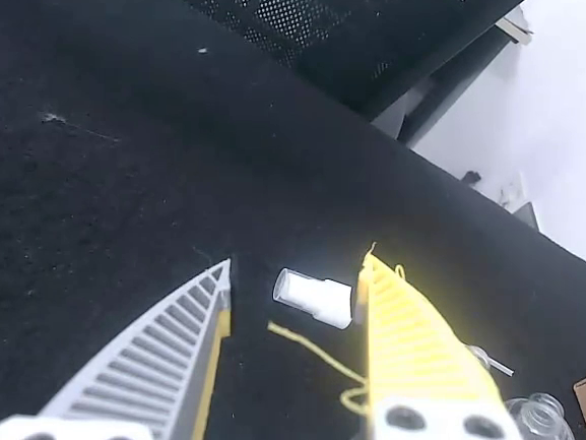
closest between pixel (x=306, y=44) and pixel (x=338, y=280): pixel (x=338, y=280)
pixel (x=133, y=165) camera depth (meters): 0.25
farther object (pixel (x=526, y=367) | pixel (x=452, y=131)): pixel (x=452, y=131)
